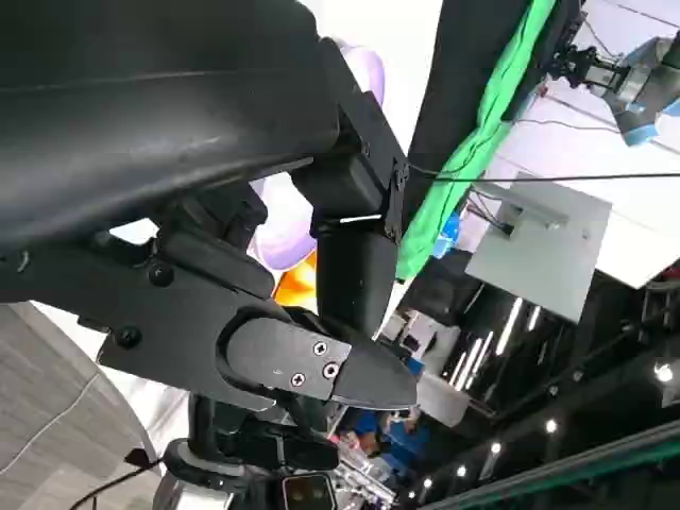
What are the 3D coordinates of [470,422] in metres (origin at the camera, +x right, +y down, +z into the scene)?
(1.516, 2.027, 5.074)

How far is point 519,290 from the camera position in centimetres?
118.0

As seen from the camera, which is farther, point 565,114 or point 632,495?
point 632,495

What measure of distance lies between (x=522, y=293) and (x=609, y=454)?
2141 millimetres

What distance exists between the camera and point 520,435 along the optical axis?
414.3 cm

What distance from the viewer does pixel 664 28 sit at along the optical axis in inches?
55.37

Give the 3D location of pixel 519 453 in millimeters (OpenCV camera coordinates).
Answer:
(1767, 2012, 4229)

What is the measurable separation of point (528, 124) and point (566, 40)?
81.6 centimetres

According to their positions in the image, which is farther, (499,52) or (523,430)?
(523,430)

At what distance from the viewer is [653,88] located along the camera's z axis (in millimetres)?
841

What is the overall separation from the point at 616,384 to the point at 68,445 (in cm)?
361.2

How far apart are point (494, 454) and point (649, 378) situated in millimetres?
1866

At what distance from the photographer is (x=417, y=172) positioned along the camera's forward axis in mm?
762

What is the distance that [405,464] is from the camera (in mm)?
5217

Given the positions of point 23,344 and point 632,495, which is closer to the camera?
point 23,344

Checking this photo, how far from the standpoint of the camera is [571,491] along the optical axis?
3.081 metres

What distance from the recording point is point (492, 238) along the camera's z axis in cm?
127.1
